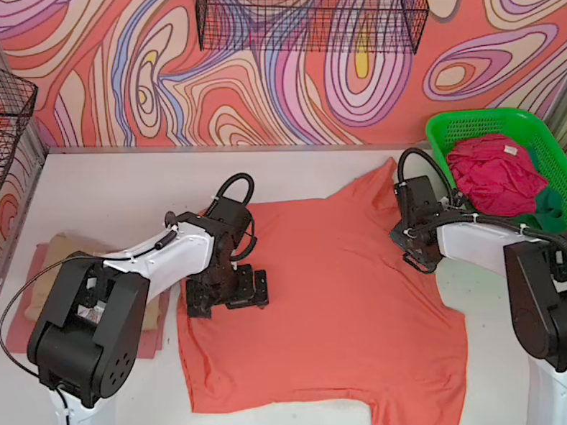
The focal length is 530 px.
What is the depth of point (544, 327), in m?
0.553
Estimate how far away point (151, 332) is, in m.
0.922
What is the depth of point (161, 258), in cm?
60.6
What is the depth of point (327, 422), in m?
0.854
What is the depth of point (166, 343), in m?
0.927
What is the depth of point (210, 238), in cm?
70.3
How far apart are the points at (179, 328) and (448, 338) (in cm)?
48.1
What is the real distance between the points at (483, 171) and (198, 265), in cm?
68.1
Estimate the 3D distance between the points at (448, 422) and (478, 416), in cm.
5.0
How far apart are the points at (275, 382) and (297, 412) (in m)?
0.060
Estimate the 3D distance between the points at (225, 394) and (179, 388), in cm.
7.7
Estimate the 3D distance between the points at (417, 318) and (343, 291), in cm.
14.1
